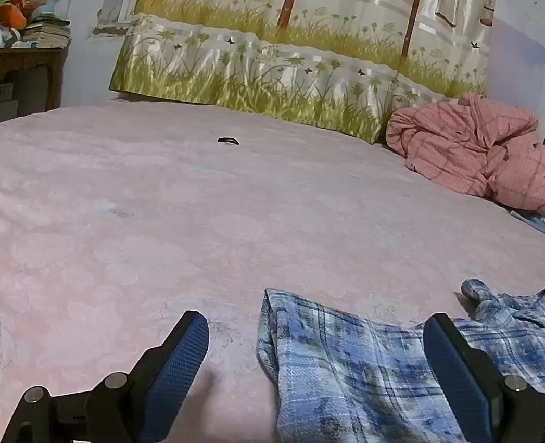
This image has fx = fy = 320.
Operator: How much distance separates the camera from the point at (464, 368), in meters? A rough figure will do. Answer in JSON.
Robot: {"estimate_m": 0.07}
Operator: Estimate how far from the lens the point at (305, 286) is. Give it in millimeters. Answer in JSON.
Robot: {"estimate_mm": 286}
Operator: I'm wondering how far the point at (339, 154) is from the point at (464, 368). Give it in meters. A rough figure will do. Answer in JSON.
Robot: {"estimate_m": 0.86}
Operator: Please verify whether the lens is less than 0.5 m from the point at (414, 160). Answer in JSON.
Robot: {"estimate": false}
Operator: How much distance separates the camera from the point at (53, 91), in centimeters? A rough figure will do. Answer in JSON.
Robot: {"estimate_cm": 120}
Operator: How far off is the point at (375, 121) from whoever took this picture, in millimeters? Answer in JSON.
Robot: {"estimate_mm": 1180}
